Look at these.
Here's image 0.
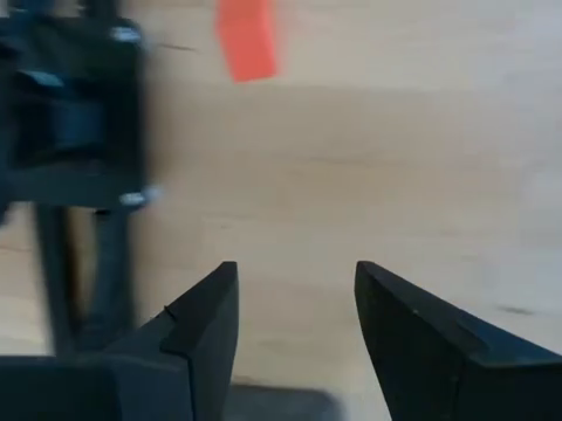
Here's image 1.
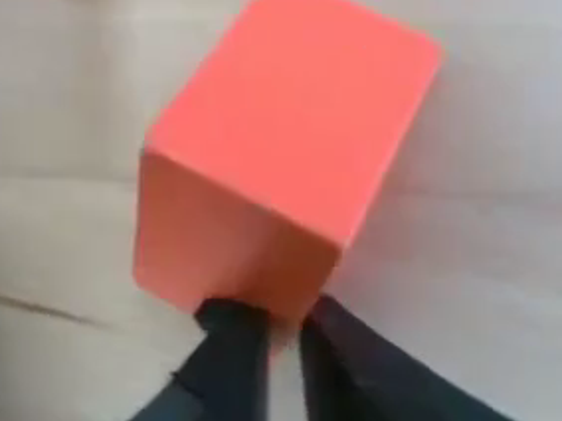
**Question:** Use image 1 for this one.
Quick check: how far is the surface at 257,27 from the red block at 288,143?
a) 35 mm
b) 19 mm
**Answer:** b

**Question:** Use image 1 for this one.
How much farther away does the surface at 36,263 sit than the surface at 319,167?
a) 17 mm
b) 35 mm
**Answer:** b

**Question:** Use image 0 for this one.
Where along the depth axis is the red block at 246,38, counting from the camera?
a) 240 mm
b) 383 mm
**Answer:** a

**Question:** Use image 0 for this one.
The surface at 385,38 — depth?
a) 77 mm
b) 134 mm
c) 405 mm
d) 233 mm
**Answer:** d

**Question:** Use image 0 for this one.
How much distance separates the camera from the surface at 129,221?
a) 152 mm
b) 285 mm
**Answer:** b

